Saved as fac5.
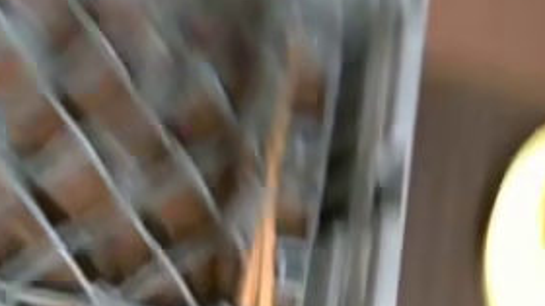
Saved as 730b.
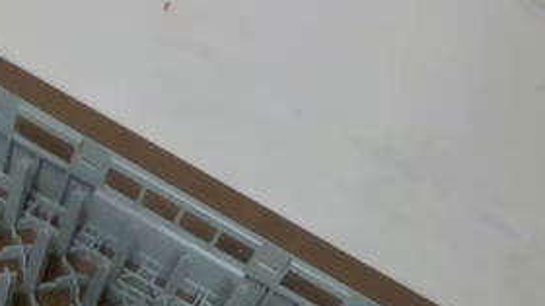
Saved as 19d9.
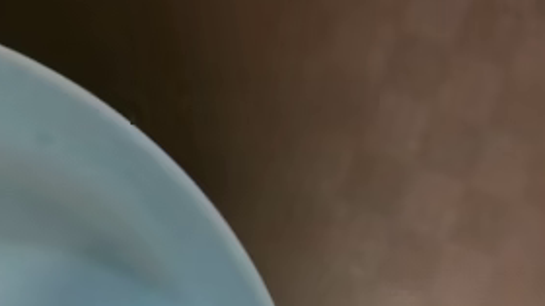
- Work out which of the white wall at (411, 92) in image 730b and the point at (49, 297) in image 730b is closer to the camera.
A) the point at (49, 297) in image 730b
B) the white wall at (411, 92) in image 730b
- A) the point at (49, 297) in image 730b
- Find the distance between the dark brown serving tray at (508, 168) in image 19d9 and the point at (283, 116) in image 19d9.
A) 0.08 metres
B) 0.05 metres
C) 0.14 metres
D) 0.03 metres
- B) 0.05 metres
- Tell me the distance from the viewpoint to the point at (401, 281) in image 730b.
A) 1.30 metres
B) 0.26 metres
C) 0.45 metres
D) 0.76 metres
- D) 0.76 metres
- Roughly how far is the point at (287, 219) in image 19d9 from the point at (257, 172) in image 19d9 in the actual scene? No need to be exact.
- 0.01 metres
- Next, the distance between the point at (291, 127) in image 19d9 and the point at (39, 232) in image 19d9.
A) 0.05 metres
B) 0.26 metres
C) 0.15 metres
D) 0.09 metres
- A) 0.05 metres
